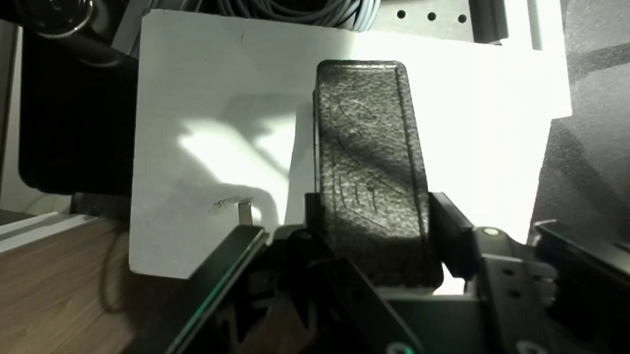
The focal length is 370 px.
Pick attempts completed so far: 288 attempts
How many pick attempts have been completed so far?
So far, 288 attempts have been completed.
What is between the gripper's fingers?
A dark grey rectangular block with a textured surface is between the fingers.
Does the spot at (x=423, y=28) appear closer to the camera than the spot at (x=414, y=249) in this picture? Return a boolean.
false
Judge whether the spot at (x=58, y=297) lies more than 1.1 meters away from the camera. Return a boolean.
false
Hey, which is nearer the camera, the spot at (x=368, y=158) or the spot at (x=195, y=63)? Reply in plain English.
The spot at (x=368, y=158), I think.
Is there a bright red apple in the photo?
No, there is no apple in the photo.
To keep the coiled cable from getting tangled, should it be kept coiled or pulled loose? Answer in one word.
Coiled
